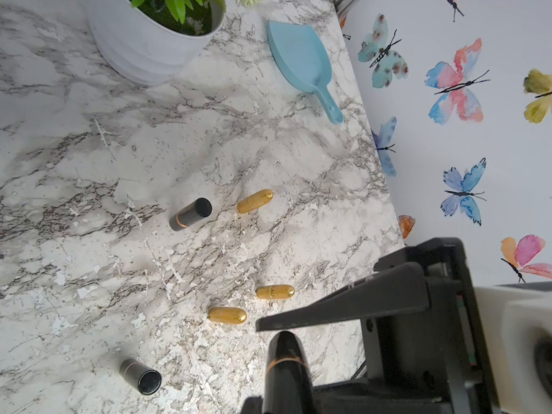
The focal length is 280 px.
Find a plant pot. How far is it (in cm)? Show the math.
Position in the image: (148, 52)
Endpoints: (94, 36), (205, 45)
Span in the image = √((205 - 94)² + (45 - 36)²) = 111 px
True span ≈ 11.9 cm
Depth = focal length · true span / span in the image = 280 · 11.9 / 111 = 30.0 cm
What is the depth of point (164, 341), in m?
0.329
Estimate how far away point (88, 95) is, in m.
0.310
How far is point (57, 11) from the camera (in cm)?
30.2
